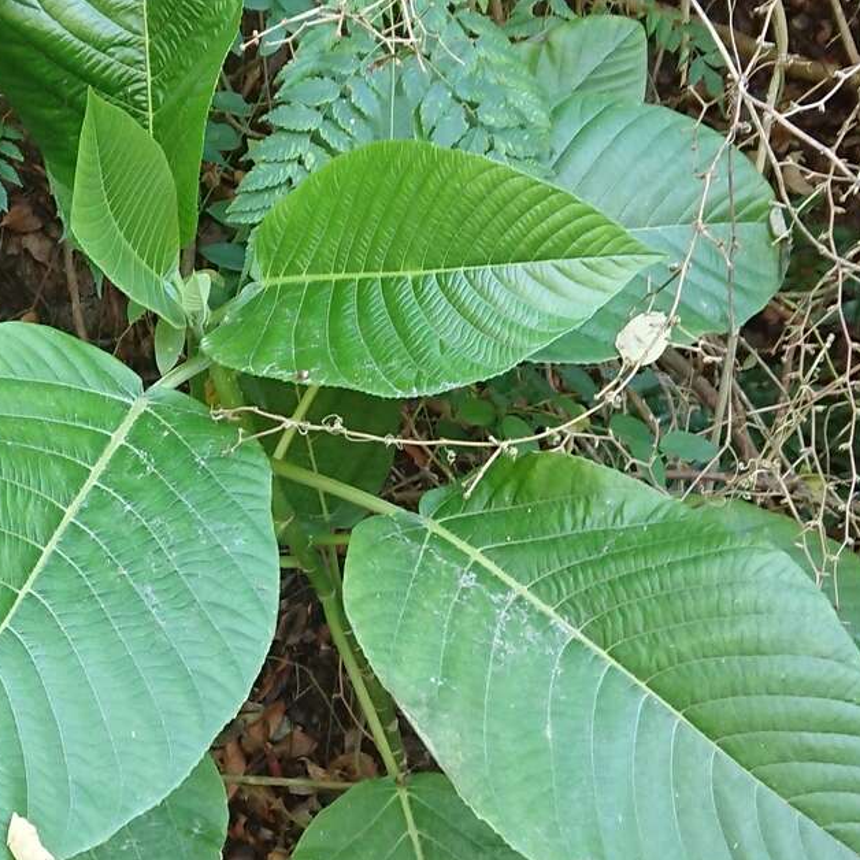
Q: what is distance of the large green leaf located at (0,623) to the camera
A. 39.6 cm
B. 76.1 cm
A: B. 76.1 cm
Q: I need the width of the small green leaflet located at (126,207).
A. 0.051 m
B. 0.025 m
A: A. 0.051 m
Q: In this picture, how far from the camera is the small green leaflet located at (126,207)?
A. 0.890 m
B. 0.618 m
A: A. 0.890 m
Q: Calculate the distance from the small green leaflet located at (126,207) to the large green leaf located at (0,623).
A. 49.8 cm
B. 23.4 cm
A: B. 23.4 cm
